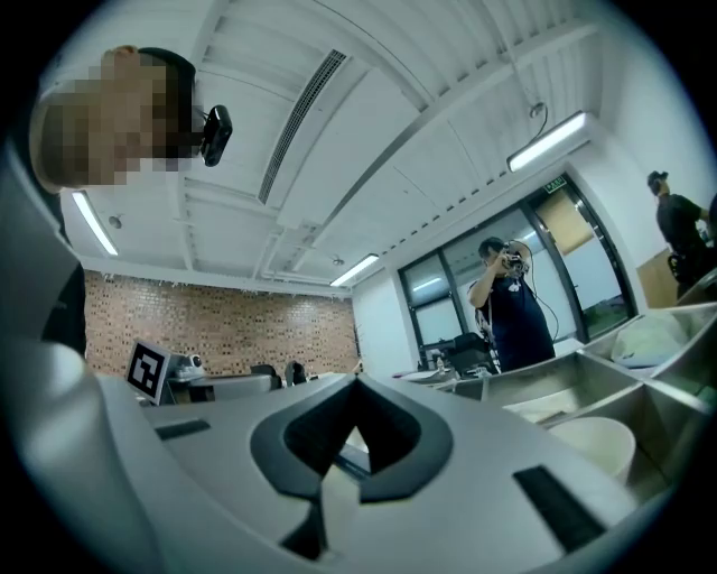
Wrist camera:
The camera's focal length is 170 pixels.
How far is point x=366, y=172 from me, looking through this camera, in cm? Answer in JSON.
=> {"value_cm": 164.4}
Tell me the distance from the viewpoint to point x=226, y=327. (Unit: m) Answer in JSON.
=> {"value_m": 2.453}
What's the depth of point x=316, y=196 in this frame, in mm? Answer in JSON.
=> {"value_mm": 1514}
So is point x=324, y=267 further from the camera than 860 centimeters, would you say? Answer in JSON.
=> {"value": false}
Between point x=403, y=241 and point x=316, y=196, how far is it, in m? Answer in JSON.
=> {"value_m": 2.085}
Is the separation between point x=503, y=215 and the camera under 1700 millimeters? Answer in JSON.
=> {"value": false}
